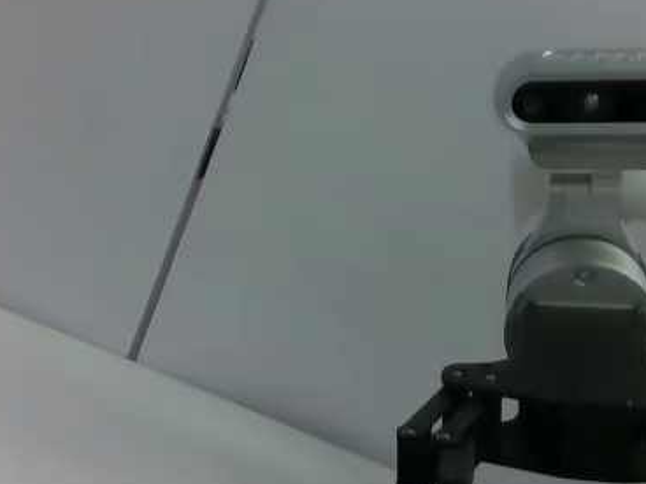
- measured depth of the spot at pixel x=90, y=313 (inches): 33.0
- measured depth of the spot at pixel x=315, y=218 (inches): 31.8
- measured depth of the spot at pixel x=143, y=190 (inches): 32.3
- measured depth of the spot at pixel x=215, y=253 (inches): 32.3
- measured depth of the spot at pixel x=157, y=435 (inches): 28.2
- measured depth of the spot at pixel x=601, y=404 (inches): 15.0
